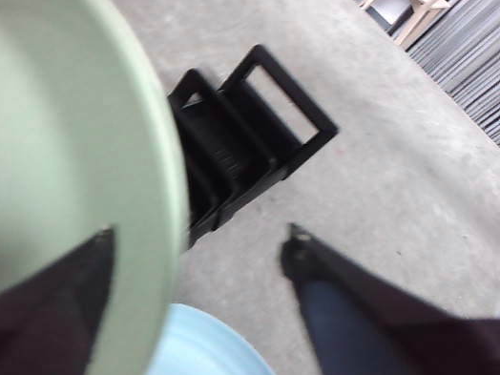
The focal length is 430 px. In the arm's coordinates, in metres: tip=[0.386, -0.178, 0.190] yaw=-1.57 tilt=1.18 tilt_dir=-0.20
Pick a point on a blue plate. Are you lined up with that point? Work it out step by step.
Blue plate: pixel (197, 348)
Spot straight below the gripper: below the picture
Gap right in the picture: about 0.078 m
Gap up in the picture: about 0.037 m
Picture right, in the arm's axes = (cos(yaw), sin(yaw)) = (cos(-1.57), sin(-1.57)) = (0.001, -1.000)
Picture up, in the arm's axes = (-sin(yaw), cos(yaw)) = (1.000, 0.001)
Move = gap right * picture right + gap up * picture up = 0.078 * (0.001, -1.000) + 0.037 * (1.000, 0.001) = (0.037, -0.078) m
Goal = tip + move = (0.386, -0.178) + (0.037, -0.078) = (0.423, -0.256) m
Distance to move = sqrt(0.037^2 + (-0.078)^2) = 0.086 m
Lined up (within 0.02 m)? 0.086 >= 0.02, so no
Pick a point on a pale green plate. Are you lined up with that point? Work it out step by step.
Pale green plate: pixel (34, 136)
Spot straight below the gripper: below the picture
Gap right in the picture: about -0.058 m
Gap up in the picture: about 0.066 m
Picture right, in the arm's axes = (cos(yaw), sin(yaw)) = (cos(-1.57), sin(-1.57)) = (0.001, -1.000)
Picture up, in the arm's axes = (-sin(yaw), cos(yaw)) = (1.000, 0.001)
Move = gap right * picture right + gap up * picture up = -0.058 * (0.001, -1.000) + 0.066 * (1.000, 0.001) = (0.066, 0.058) m
Goal = tip + move = (0.386, -0.178) + (0.066, 0.058) = (0.452, -0.120) m
Distance to move = sqrt(0.066^2 + 0.058^2) = 0.088 m
Lined up (within 0.02 m)? 0.088 >= 0.02, so no
